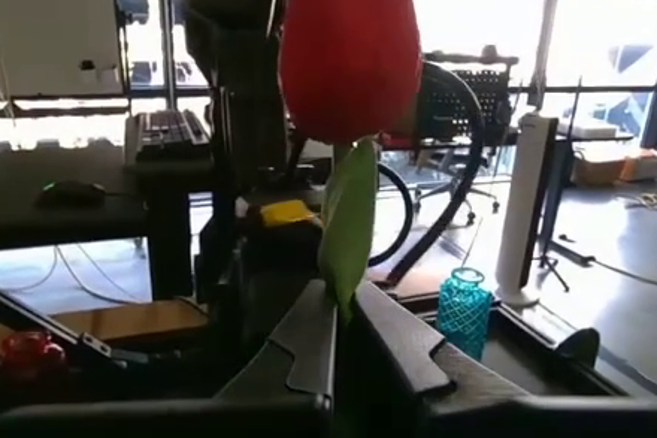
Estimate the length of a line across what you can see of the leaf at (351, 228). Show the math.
True size ≈ 1.0 cm
Opposite edges: (324, 226), (372, 230)
Size in pixels = sqrt((372 - 324)^2 + (230 - 226)^2) = 48 px
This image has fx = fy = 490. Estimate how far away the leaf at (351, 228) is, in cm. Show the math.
Depth = focal length * true size / size in pixels = 490 * 1.0 / 48 = 10.2 cm
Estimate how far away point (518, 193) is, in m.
2.339
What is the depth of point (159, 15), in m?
2.772
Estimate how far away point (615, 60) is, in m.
4.218
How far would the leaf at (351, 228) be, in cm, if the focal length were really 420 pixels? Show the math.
Depth = focal length * true size / size in pixels = 420 * 1.0 / 48 = 8.8 cm
